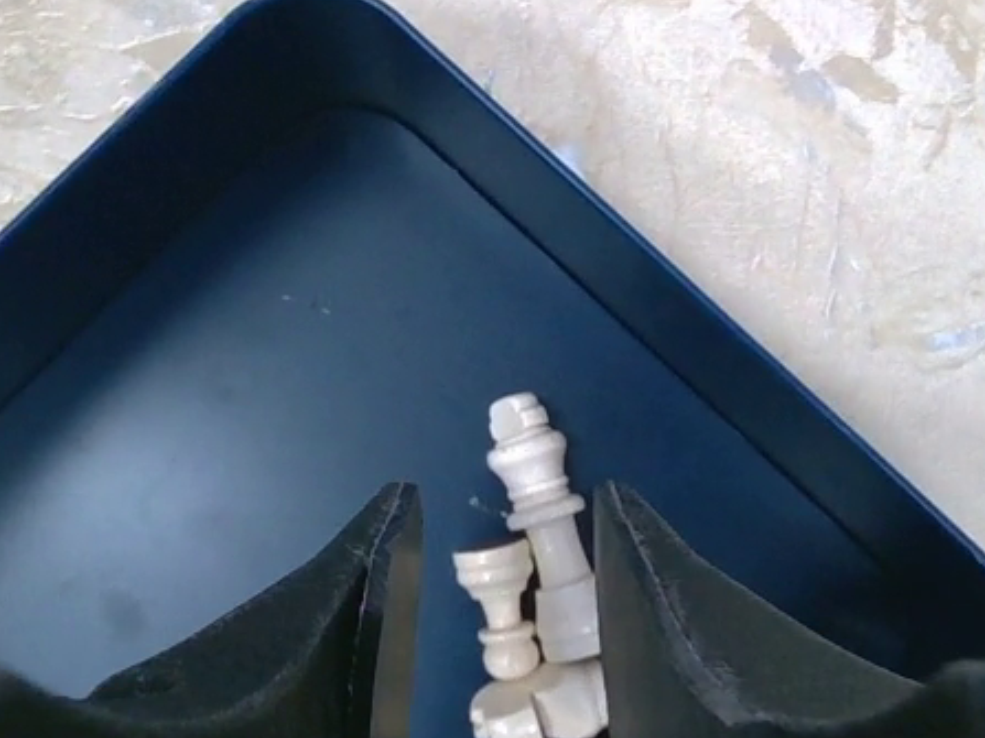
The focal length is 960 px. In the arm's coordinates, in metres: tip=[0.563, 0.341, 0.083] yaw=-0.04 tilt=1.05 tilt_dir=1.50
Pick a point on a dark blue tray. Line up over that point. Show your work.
Dark blue tray: at (320, 261)
Spot straight below the gripper: (493, 514)
Offset right in the image ≈ -0.038 m
Offset up in the image ≈ 0.055 m
Image right, in the arm's axes = (cos(yaw), sin(yaw)) = (cos(-0.04), sin(-0.04)) = (0.999, -0.040)
Image up, in the arm's axes = (-sin(yaw), cos(yaw)) = (0.040, 0.999)
Move = offset right * image right + offset up * image up = -0.038 * (0.999, -0.040) + 0.055 * (0.040, 0.999) = (-0.036, 0.056) m
Target = tip + move = (0.563, 0.341) + (-0.036, 0.056) = (0.527, 0.397) m
Length of the move = sqrt((-0.036)^2 + 0.056^2) = 0.067 m
Lined up before moving (within 0.02 m)? 0.067 >= 0.02, so no
